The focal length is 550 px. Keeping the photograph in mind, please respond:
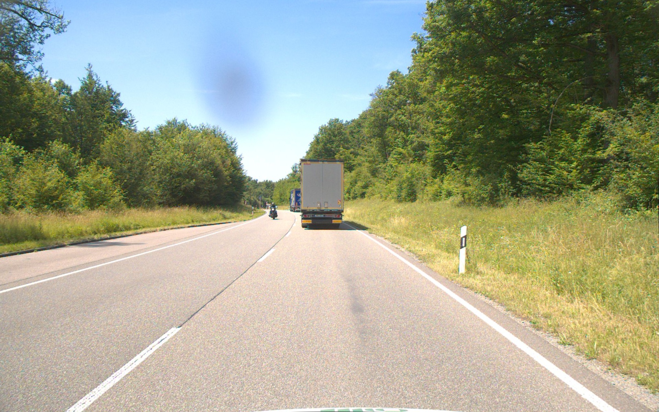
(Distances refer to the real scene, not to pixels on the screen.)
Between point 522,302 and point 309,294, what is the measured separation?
137 inches

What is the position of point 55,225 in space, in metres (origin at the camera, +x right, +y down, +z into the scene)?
(-12.83, 0.99, 25.45)

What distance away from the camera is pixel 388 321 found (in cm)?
724

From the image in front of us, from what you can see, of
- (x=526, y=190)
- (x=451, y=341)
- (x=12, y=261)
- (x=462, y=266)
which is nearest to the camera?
(x=451, y=341)

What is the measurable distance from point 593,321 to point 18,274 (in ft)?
36.7

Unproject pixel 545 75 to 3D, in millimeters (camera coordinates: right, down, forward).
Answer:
(11314, -6541, 29807)

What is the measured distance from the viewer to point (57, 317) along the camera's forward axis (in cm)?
743

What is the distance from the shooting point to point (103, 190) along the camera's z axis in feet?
130

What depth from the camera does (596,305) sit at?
8.90m

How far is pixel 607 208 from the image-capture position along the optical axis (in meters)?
17.9

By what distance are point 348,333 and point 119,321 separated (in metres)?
3.05

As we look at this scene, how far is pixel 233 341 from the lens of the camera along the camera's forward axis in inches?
244

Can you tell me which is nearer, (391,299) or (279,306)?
(279,306)

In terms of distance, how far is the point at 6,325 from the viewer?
6953mm

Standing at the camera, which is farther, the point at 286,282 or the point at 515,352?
the point at 286,282

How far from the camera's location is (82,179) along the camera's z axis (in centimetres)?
3781

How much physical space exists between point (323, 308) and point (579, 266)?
487 cm

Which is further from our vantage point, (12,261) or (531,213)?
(531,213)

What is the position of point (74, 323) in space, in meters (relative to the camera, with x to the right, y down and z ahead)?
(-3.35, 1.49, 7.13)

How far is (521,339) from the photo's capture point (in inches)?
252

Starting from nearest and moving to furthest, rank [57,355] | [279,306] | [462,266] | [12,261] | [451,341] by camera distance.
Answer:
[57,355]
[451,341]
[279,306]
[462,266]
[12,261]

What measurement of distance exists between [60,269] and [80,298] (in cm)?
479

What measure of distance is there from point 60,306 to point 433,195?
39690 millimetres
